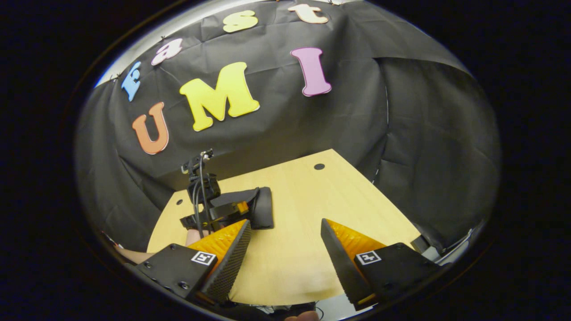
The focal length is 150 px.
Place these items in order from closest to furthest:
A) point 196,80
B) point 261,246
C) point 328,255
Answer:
1. point 328,255
2. point 261,246
3. point 196,80

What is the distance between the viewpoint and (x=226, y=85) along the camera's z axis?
0.59 meters

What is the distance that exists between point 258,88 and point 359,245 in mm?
763

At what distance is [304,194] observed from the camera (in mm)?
562

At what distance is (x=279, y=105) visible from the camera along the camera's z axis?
2.198ft

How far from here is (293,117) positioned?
2.328 feet

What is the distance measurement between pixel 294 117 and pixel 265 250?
0.68 m

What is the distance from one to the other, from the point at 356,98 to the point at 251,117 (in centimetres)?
59.2

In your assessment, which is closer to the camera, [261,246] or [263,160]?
[261,246]

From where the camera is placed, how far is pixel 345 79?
1.982ft

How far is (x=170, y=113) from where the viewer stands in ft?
1.95

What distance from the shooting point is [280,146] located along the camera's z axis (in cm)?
78.4

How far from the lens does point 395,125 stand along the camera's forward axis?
0.65 m

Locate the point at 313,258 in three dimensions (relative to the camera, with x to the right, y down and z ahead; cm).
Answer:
(7.4, 28.9, 30.4)

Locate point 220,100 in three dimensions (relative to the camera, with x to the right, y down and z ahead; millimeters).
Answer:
(-345, -377, 626)

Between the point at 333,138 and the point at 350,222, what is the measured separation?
0.56m

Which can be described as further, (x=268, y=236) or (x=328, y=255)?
(x=268, y=236)

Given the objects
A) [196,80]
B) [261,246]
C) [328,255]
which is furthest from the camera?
[196,80]

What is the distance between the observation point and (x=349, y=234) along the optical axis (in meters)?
0.10

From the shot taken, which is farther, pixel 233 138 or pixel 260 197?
pixel 233 138

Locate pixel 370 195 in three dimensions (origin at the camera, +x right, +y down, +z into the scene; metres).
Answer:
(0.302, 0.128, 0.439)

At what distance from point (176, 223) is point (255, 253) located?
514 mm

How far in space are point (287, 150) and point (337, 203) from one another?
45.2cm
